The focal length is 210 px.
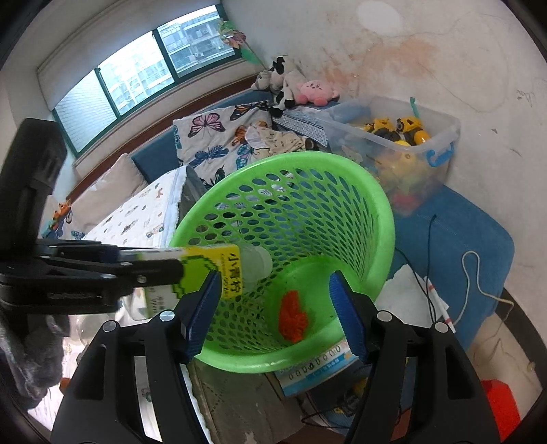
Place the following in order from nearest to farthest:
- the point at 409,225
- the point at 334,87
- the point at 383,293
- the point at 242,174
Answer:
the point at 242,174
the point at 383,293
the point at 409,225
the point at 334,87

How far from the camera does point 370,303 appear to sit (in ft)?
0.281

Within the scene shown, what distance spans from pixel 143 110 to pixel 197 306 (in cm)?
205.7

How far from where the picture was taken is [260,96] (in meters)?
1.167

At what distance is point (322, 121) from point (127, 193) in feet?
3.711

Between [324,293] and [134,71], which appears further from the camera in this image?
[134,71]

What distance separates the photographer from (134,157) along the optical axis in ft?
3.504

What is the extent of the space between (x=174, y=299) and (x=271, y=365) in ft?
0.280

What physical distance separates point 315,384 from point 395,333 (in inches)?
13.06

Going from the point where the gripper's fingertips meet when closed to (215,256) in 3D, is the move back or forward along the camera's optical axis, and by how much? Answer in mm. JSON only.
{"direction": "forward", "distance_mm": 37}

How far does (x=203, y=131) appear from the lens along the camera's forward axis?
1.063 meters

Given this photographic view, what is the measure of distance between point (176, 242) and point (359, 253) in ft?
0.859

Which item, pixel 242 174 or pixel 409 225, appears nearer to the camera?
pixel 242 174

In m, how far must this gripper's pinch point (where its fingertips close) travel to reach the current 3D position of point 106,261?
0.144

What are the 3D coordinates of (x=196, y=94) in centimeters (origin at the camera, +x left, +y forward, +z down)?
(70.6, 155.8, -114.2)

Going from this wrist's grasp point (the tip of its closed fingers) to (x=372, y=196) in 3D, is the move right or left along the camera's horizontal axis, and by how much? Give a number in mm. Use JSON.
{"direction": "right", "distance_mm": 86}

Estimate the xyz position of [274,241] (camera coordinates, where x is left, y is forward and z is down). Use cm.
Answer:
(0.1, 38.8, 3.9)

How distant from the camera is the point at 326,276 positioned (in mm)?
393

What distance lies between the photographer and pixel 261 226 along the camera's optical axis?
1.188 feet

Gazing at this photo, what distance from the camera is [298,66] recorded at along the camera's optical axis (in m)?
1.011

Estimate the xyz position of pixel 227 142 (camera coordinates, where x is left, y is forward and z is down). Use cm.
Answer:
(26.1, 108.7, -42.8)

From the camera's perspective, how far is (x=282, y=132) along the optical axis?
1.029 metres

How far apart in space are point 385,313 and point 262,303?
0.340m

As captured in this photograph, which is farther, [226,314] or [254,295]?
[254,295]

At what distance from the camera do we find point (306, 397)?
32.3 cm

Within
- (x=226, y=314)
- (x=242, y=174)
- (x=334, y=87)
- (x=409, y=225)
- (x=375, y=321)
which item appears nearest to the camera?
(x=375, y=321)

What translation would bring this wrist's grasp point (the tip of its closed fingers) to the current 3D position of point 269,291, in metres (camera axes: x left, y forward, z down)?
(0.011, 0.278, 0.106)
